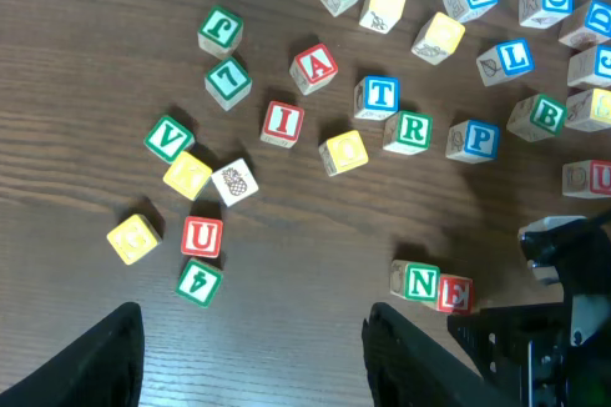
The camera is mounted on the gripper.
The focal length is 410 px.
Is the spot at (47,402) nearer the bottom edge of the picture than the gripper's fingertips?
Yes.
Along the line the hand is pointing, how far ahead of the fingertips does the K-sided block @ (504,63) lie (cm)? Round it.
Approximately 30cm.
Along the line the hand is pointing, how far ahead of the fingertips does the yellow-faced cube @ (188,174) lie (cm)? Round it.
Approximately 23cm.
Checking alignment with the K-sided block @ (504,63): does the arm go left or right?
Going by the photo, right.
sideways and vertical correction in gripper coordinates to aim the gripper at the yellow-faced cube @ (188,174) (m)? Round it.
Move 0.05m left and 0.07m down.
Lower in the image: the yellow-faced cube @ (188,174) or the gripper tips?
In the image, the gripper tips appear lower than the yellow-faced cube @ (188,174).
